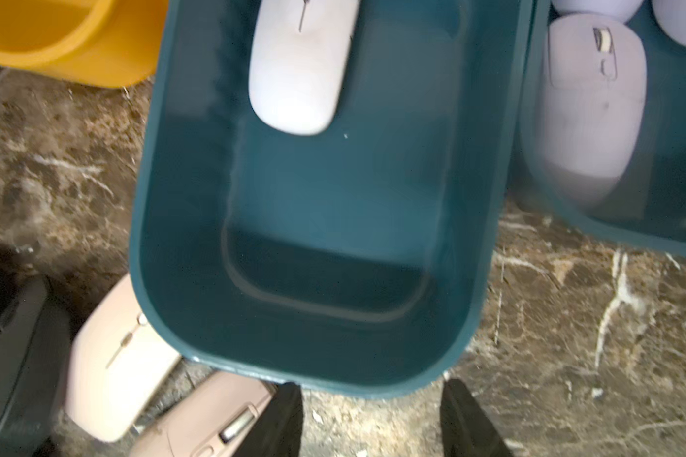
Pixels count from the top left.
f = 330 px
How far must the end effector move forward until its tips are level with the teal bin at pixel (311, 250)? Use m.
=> 0.118 m
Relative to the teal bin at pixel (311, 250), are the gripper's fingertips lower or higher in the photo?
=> lower
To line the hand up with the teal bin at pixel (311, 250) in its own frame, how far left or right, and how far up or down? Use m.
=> 0.039 m left and 0.029 m down
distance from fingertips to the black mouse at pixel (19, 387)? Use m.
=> 0.214 m
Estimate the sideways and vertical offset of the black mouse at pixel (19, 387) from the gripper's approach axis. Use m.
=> 0.192 m left and 0.073 m down
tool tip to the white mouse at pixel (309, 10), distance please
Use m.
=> 0.186 m
